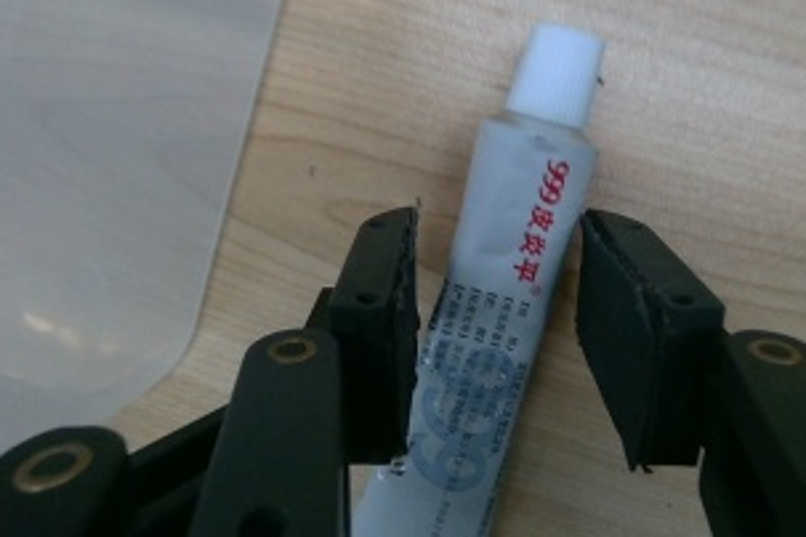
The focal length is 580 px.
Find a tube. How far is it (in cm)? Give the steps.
Location: (514, 259)
Opposite edges: (448, 276), (549, 310)
Apparent span = sqrt((549 - 448)**2 + (310 - 276)**2) = 107 px
Actual span ~ 2.0 cm
Depth = focal length * actual span / apparent span = 580 * 2.0 / 107 = 10.8 cm
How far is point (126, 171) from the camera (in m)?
0.126
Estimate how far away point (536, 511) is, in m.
0.126
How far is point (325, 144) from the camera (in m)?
0.122
